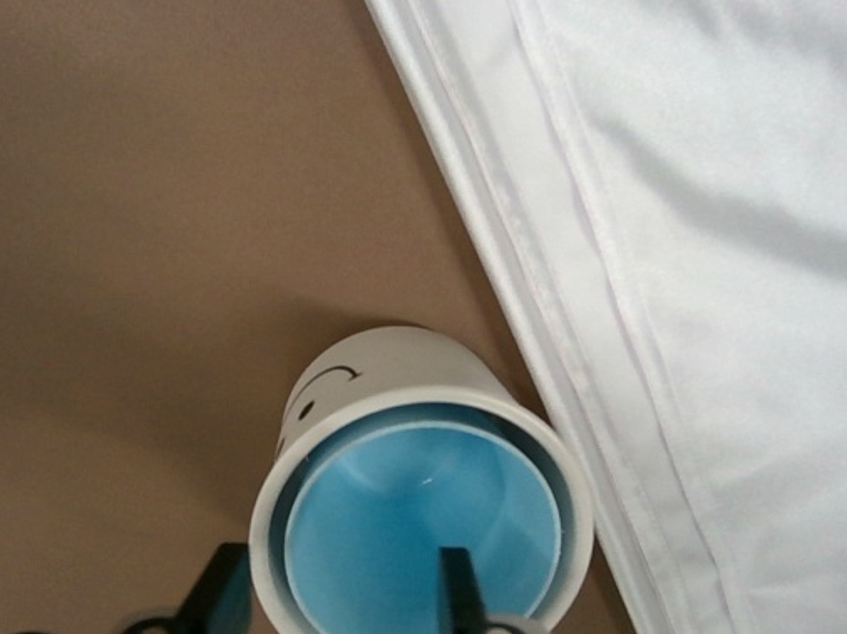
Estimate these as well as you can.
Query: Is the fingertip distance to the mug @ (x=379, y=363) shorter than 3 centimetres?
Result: no
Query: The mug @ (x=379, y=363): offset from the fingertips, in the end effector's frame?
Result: 0.9 centimetres right; 5.6 centimetres up; 3.9 centimetres forward
